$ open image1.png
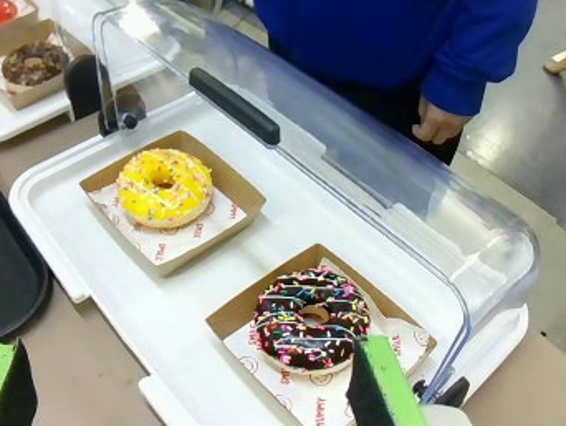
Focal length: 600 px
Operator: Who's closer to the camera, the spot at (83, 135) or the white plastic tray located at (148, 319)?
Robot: the white plastic tray located at (148, 319)
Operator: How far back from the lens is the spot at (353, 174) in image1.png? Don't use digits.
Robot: thirty-nine centimetres
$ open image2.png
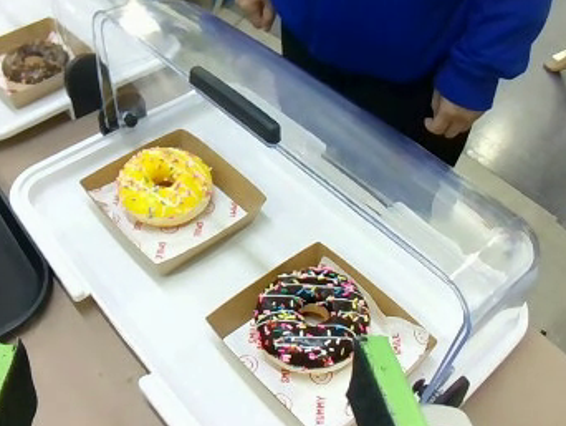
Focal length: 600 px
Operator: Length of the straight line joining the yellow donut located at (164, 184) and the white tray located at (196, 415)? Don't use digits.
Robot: twenty-four centimetres
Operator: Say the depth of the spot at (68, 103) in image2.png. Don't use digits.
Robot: sixty-eight centimetres
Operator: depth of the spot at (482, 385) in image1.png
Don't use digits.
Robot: forty-eight centimetres
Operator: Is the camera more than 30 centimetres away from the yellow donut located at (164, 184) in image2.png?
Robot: yes
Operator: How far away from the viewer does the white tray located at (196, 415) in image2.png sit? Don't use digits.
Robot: forty-five centimetres
